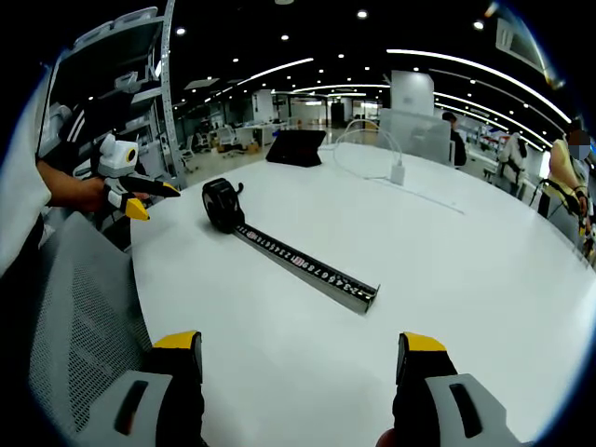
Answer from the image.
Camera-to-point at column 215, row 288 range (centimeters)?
Approx. 22.3 cm.
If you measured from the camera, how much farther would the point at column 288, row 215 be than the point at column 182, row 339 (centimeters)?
Approx. 26.4 cm.
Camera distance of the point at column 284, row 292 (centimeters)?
Approx. 21.5 cm.
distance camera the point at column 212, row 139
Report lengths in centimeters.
Approx. 445.8 cm.
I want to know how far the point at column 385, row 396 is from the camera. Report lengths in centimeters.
Approx. 11.3 cm.
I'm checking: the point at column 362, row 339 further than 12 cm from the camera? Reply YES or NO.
YES.
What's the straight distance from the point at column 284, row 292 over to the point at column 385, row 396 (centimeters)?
Approx. 15.3 cm.
